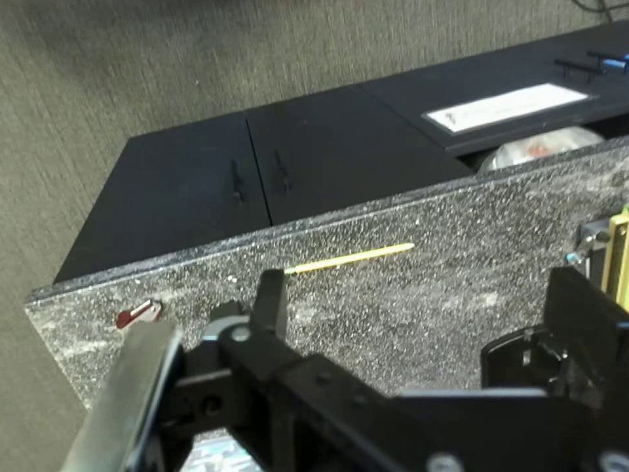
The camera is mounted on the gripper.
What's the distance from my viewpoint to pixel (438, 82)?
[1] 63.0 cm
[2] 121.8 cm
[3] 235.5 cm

[2] 121.8 cm

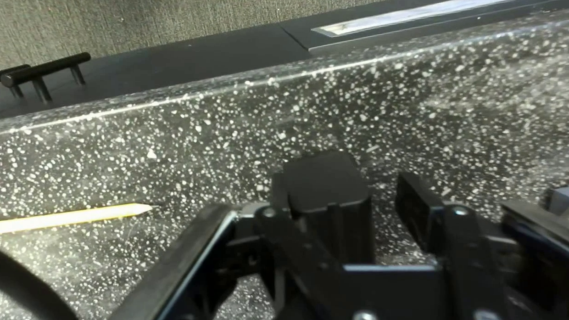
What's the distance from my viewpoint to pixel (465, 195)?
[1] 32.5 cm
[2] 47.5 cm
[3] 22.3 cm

[3] 22.3 cm

